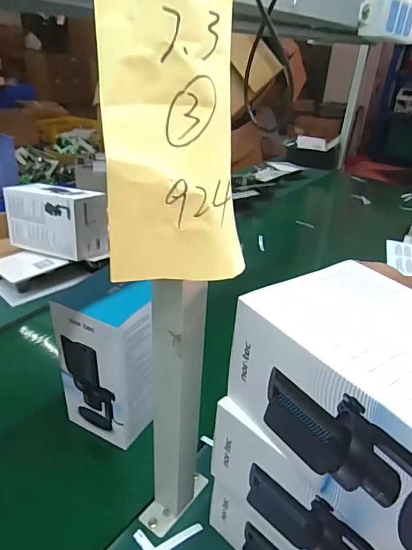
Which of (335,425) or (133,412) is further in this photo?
(133,412)

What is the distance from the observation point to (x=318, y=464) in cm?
30.5

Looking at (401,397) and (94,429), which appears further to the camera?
(94,429)

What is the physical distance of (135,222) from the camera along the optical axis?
0.28 m

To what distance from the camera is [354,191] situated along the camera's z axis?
2.37 metres

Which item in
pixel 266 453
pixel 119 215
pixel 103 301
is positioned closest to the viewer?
pixel 119 215

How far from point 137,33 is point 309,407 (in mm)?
267

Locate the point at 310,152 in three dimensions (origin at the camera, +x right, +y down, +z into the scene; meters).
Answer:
(0.568, -0.660, 2.241)

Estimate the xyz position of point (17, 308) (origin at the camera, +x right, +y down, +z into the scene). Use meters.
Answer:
(-0.426, 0.077, 0.926)

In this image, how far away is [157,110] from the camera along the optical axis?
10.17 inches

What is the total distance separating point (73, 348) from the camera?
56.6 centimetres

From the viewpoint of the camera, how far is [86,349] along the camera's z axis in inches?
21.72

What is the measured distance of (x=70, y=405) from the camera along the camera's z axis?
2.085 ft

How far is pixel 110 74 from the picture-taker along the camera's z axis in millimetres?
242

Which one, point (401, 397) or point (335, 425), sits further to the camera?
point (335, 425)

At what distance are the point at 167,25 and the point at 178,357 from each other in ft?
0.86

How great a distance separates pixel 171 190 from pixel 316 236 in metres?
2.22

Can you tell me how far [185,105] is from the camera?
263 millimetres

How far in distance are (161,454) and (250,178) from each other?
150.1 cm

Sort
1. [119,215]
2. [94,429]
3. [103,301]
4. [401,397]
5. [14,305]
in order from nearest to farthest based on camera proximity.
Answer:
[401,397] < [119,215] < [103,301] < [94,429] < [14,305]

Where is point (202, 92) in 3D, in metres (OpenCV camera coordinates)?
(-0.002, -0.115, 0.264)

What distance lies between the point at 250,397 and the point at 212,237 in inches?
6.07

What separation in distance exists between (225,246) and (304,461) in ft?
0.60
